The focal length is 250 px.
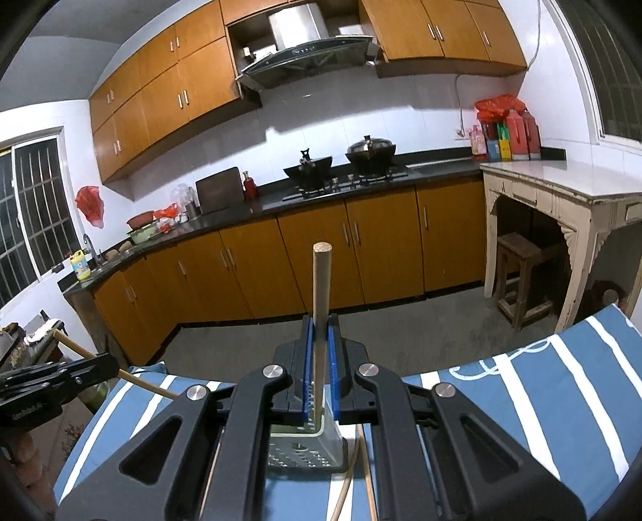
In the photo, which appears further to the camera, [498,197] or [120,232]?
[120,232]

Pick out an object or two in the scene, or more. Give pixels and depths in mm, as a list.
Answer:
- long wooden stick [321,289]: 106 mm

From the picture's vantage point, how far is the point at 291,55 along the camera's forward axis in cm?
102.6

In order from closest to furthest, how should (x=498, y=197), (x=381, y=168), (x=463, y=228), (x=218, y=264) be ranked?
(x=498, y=197) → (x=463, y=228) → (x=381, y=168) → (x=218, y=264)

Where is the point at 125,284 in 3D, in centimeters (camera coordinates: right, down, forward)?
(-134.2, 16.7, 130.7)

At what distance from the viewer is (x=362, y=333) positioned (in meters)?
1.338

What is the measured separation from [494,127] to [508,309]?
128.0 cm

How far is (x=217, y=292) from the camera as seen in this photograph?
1.580m

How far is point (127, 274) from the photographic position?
134.2cm

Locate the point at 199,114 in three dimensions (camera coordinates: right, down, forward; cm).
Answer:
(-79.1, -95.0, 127.3)

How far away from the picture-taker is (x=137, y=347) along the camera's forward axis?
128.8cm

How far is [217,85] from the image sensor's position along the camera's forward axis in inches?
46.46

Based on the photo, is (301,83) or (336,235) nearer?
(336,235)

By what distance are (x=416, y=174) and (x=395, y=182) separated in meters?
0.180

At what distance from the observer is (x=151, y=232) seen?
1.796 meters

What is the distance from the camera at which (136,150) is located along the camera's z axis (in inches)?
55.02

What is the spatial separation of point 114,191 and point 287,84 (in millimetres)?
1901

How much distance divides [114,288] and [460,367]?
1.808m
